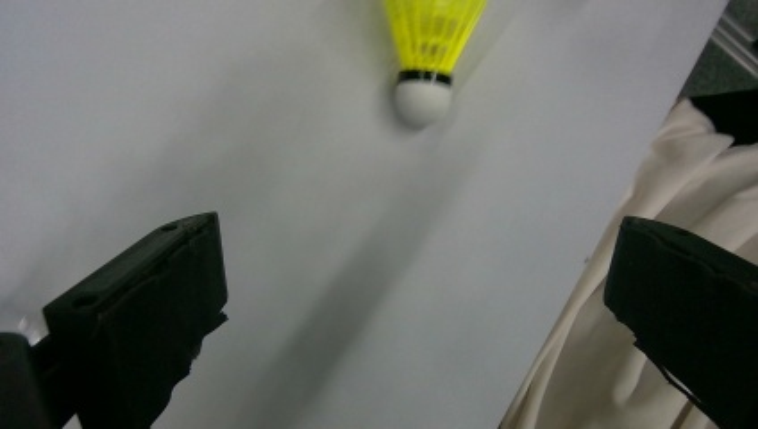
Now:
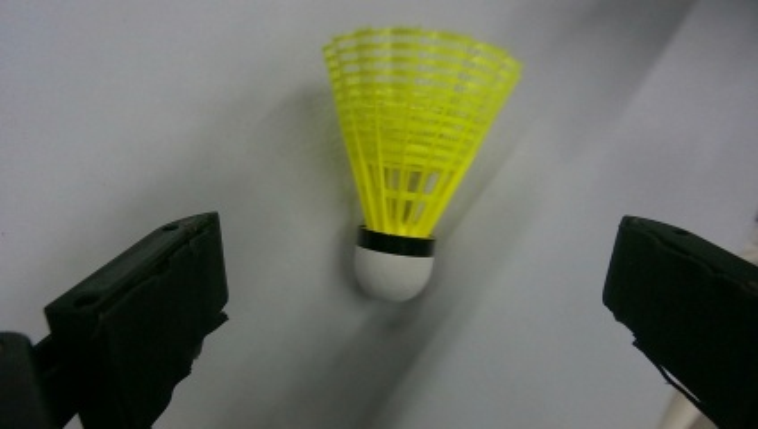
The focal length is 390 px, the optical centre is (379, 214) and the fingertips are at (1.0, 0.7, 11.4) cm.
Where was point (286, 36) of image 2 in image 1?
out of view
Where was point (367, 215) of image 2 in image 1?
[405, 60]
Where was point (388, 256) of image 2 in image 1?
[421, 85]
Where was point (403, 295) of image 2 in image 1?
[431, 118]
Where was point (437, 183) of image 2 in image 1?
[454, 32]
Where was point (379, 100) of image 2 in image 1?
out of view
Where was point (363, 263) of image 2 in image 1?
[402, 95]
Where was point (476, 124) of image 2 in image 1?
out of view
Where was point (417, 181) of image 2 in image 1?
[441, 29]
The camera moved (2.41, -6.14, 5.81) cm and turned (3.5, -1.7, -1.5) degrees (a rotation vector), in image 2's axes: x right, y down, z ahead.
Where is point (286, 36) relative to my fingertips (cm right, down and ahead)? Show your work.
Same point in image 1: out of view, so can't triangulate
Depth by eye ~ 15.9 cm
Right of the camera = (x - centre x) * depth / focal length = (286 - 379) * 15.9 / 390 = -3.8 cm
Down from the camera = (y - centre y) * depth / focal length = (36 - 214) * 15.9 / 390 = -7.3 cm
Offset = (right, down, depth) - fingertips = (-3.8, -7.3, 15.9) - (1.0, 0.7, 11.4) = (-4.8, -8.0, 4.5) cm
If I closed now, would that point be between the fingertips? no
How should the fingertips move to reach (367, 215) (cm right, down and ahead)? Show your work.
Same point in image 1: (405, 60)
Lens distortion: small
Without the rotation = (405, 60) rotated by (-3.5, 1.7, 1.5) degrees = (420, 87)
Disparity in y = 87 - 215 = -128 px
Pixels from centre = 87 - 214 = -127 px
Depth = (focal length * move down - pixels from centre * move ahead) / disparity = (390 * (-6.14) - (-127) * 5.81) / (-128) = (-2394.6 - (-737.87)) / (-128) = -1656.73 / (-128) = 12.9 cm
Right of the camera = (x - centre x) * depth / focal length = (367 - 379) * 12.9 / 390 = -0.4 cm
Down from the camera = (y - centre y) * depth / focal length = (215 - 214) * 12.9 / 390 = 0.0 cm
Offset = (right, down, depth) - fingertips = (-0.4, 0.0, 12.9) - (1.0, 0.7, 11.4) = (-1.4, -0.7, 1.5) cm
If I closed now, would that point be between the fingertips? no
